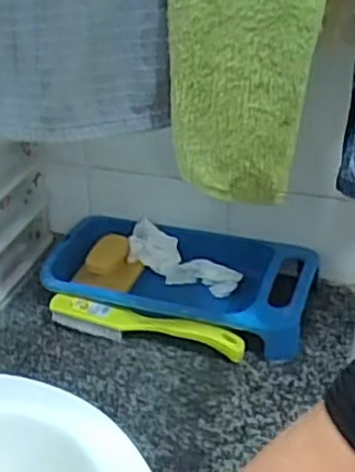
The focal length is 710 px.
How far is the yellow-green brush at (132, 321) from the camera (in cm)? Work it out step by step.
Edges: (50, 309), (245, 349)
True span across the view ≈ 22.9 cm
Span in pixels = √((245 − 50)² + (349 − 309)²) = 199 px
Distance from the camera = focal length × true span / span in pixels = 710 × 22.9 / 199 = 81.7 cm
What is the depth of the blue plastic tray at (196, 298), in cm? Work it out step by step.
Edges: (54, 249), (304, 309)
True span across the view ≈ 31.9 cm
Span in pixels = √((304 − 54)² + (309 − 249)²) = 257 px
Distance from the camera = focal length × true span / span in pixels = 710 × 31.9 / 257 = 88.1 cm
